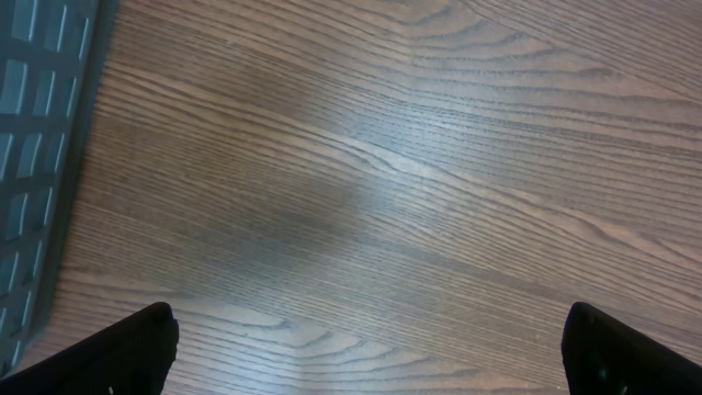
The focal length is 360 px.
Q1. The grey slatted bin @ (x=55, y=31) is to the right of the end effector, true? True or false?
A1. False.

Q2. What's the camera's distance to the grey slatted bin? A rough figure will do.
A2. About 189 mm.

